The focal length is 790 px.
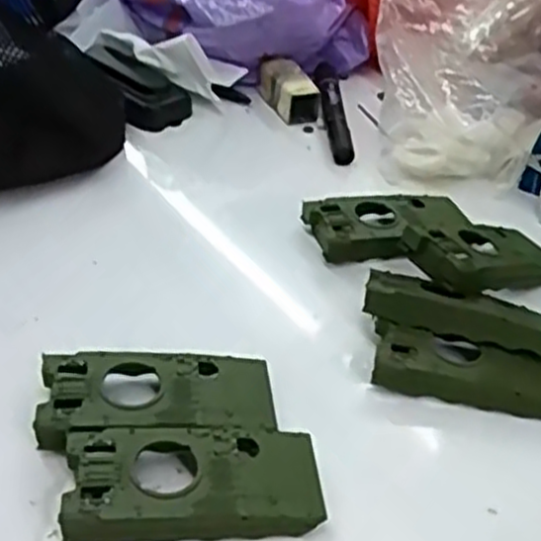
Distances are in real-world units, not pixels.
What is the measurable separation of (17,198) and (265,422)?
24.2 centimetres

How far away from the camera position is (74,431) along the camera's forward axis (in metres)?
0.336

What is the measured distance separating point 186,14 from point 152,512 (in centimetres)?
41.7

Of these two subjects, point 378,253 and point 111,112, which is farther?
point 111,112

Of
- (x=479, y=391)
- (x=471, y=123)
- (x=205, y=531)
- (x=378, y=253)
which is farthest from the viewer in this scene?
(x=471, y=123)

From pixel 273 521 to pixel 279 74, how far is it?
393 mm

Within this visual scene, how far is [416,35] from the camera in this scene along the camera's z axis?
1.997 feet

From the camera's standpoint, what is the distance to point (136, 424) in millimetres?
343

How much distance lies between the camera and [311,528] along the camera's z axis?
325mm

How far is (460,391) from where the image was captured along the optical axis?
15.26 inches

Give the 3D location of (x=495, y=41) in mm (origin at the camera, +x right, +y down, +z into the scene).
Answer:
(174, -178, 608)

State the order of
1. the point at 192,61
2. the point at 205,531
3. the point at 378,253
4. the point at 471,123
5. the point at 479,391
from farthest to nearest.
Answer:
the point at 192,61 → the point at 471,123 → the point at 378,253 → the point at 479,391 → the point at 205,531

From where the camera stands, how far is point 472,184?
560 mm

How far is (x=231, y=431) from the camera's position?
34.8 centimetres

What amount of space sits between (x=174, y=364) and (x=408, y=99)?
0.289 metres

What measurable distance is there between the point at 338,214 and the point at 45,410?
22.0 centimetres

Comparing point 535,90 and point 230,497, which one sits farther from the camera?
point 535,90

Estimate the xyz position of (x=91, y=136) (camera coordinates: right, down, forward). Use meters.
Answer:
(-0.121, -0.091, 0.536)

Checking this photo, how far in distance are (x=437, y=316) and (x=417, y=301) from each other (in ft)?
0.042

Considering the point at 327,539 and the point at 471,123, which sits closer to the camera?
the point at 327,539

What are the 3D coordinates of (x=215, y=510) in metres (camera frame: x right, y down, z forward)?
(-0.022, 0.096, 0.314)

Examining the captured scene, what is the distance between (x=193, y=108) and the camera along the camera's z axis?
23.69 inches

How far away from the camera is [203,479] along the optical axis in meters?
0.324
